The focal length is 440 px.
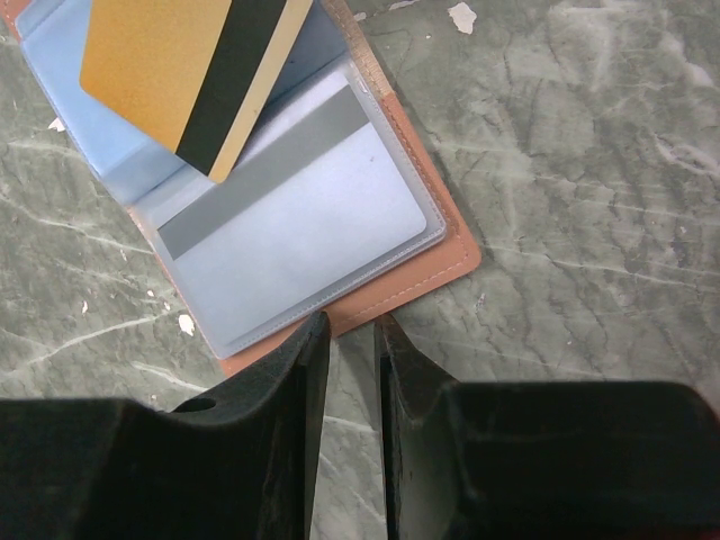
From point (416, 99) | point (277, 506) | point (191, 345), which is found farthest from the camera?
point (191, 345)

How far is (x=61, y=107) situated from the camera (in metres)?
0.144

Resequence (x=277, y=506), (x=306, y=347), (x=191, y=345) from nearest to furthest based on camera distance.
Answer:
(x=277, y=506) → (x=306, y=347) → (x=191, y=345)

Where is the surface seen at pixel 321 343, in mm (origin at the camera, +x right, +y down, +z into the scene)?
(-14, 22, 128)

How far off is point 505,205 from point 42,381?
206 millimetres

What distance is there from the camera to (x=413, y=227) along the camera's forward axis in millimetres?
134

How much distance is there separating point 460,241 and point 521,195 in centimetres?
2.3

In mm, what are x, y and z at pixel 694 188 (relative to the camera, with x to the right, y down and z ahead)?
(93, -22, 124)

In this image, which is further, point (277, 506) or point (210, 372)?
point (210, 372)

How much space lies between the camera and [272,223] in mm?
142

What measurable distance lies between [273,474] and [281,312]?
79 mm

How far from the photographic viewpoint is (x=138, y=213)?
15.3cm

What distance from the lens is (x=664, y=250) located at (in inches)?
5.09

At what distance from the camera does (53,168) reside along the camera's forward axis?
16.7cm

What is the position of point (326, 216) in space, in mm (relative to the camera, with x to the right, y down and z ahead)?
(-13, -16, 138)

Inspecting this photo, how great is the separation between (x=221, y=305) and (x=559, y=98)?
0.125 m

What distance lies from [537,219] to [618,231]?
2.3 centimetres

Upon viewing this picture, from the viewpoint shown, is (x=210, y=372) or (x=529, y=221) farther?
(x=210, y=372)

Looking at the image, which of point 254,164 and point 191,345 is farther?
point 191,345

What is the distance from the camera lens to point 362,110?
13.1cm

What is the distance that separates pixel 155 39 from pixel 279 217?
0.199ft

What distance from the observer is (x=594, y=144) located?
0.417ft

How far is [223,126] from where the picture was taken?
13.3 centimetres
